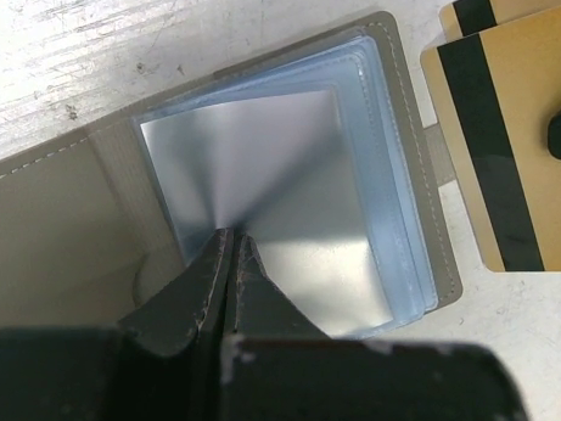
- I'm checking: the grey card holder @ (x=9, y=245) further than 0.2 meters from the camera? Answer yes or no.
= No.
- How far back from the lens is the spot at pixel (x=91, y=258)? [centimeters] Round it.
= 14
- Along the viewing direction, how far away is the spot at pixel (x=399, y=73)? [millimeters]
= 155
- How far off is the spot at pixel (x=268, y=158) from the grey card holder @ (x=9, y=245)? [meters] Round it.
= 0.08
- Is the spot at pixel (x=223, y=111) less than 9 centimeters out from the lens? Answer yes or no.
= No.
